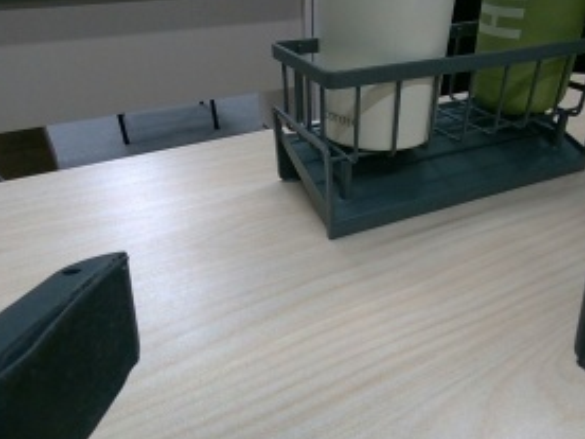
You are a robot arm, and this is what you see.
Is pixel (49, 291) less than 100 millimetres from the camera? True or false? true
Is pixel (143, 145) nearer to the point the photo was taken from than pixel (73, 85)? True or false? false
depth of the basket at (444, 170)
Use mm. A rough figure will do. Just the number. 327
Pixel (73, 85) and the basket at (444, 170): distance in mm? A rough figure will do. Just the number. 1368
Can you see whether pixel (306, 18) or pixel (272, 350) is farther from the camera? pixel (306, 18)
